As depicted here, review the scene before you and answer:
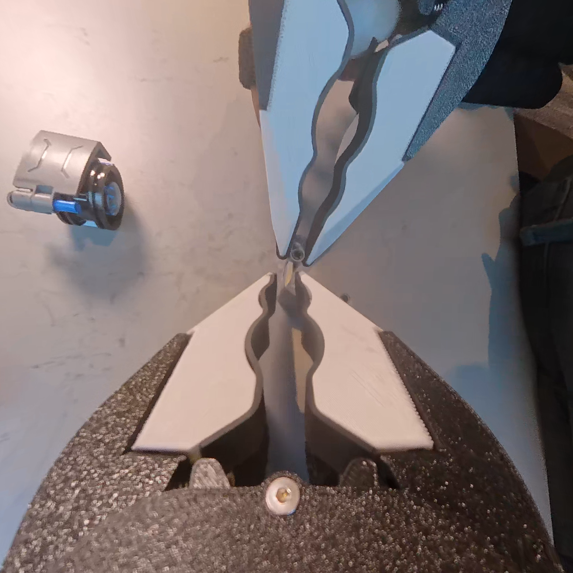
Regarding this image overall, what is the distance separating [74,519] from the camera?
5.0 centimetres

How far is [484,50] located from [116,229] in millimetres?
180

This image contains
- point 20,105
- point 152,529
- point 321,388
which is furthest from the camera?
point 20,105

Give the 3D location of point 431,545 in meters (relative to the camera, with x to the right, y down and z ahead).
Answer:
(0.023, 0.041, 0.043)

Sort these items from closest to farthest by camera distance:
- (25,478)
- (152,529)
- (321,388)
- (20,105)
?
(152,529), (321,388), (25,478), (20,105)

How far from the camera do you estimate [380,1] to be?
0.414 ft

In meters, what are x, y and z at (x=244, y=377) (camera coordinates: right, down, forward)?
(-0.011, 0.025, 0.079)

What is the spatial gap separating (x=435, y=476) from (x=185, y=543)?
0.047 m

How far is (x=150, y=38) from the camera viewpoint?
0.213 meters

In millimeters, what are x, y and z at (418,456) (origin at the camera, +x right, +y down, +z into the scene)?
(28, 36, 59)

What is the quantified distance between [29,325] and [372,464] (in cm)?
15.7

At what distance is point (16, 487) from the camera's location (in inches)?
4.53

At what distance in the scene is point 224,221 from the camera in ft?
0.588

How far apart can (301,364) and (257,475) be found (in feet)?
0.188

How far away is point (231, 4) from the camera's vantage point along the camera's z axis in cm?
24.3

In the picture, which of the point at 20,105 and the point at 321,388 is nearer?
the point at 321,388

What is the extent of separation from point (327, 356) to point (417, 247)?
15.1cm

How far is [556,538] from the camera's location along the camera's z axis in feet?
0.513

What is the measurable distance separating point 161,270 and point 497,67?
0.323 meters

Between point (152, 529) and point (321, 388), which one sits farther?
point (321, 388)

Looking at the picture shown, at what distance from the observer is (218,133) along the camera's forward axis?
0.199m

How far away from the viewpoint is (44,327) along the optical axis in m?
0.138

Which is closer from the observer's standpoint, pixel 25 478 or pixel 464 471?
pixel 464 471
